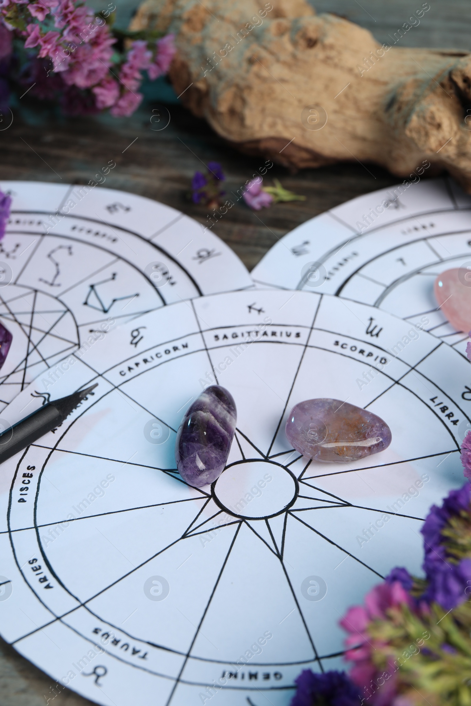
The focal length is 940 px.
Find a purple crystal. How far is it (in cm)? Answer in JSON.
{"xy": [335, 431], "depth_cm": 25.6}
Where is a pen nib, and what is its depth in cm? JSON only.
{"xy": [71, 401], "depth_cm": 26.9}
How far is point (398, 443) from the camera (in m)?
0.263
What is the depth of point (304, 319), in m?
0.295
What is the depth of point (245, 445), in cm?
26.4
